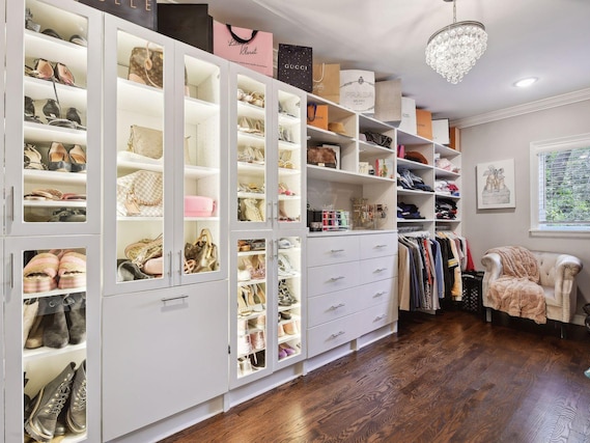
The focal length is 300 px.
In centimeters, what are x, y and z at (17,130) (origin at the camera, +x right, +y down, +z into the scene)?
(-117, -39, 122)

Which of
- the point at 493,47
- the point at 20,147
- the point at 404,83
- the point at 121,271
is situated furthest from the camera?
the point at 404,83

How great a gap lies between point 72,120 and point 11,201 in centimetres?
46

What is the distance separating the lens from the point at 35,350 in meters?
1.30

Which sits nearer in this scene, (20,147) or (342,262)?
(20,147)

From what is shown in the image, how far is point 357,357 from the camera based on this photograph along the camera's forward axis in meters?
2.60

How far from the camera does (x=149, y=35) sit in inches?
61.6

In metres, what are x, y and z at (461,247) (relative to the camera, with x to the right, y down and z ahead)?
(2.19, 0.34, 3.93)

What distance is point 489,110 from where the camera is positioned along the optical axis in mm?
3948

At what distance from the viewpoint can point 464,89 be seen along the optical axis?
330 cm

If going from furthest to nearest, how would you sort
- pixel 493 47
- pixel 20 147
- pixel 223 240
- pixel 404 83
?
pixel 404 83, pixel 493 47, pixel 223 240, pixel 20 147

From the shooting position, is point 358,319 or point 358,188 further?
point 358,188

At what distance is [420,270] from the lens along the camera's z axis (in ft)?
10.3

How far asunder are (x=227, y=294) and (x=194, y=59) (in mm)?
1434

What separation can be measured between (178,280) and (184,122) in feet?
2.95

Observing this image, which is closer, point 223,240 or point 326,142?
point 223,240

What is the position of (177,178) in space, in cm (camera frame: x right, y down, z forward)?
(-66, -24, 165)

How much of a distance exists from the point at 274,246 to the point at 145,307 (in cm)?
89

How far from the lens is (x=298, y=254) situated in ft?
7.44

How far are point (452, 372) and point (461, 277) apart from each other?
5.70 feet

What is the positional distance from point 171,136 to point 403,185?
2642 mm

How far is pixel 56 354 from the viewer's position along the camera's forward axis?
4.42ft

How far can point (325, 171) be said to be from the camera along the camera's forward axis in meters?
2.58
